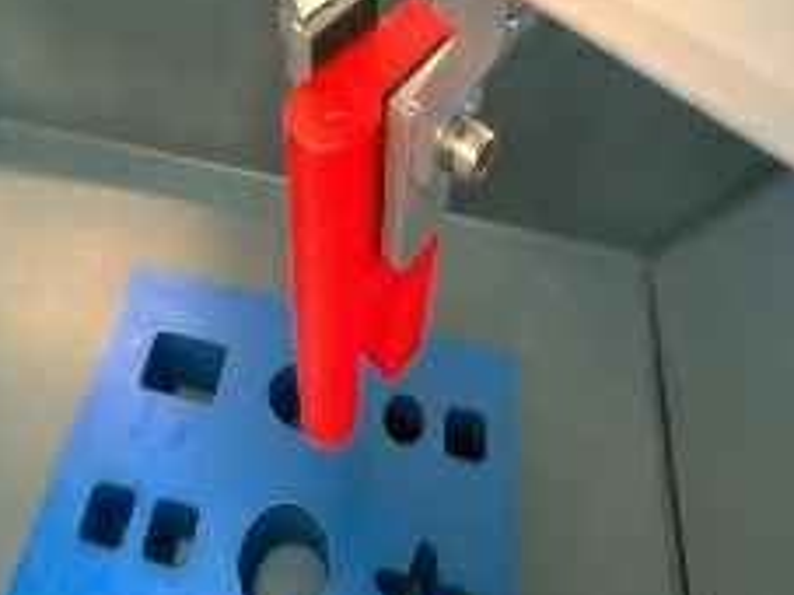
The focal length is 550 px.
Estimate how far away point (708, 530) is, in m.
0.301
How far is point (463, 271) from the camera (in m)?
0.397
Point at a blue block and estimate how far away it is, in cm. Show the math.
Location: (183, 463)
Edges: (40, 514), (512, 514)
Apparent span = 512 - 40 = 472 px
Physical span ≈ 23.0 cm
Depth = focal length * physical span / apparent span = 550 * 23.0 / 472 = 26.8 cm
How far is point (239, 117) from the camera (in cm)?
40.8
